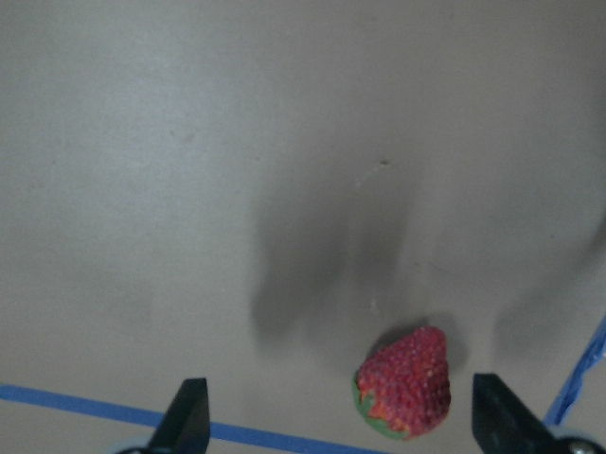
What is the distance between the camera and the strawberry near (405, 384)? 5.4 inches
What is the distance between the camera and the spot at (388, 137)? 5.0 inches
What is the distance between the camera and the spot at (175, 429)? 4.5 inches
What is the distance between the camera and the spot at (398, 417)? 5.3 inches
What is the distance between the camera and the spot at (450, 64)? 4.6 inches
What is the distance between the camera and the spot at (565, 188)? 5.1 inches
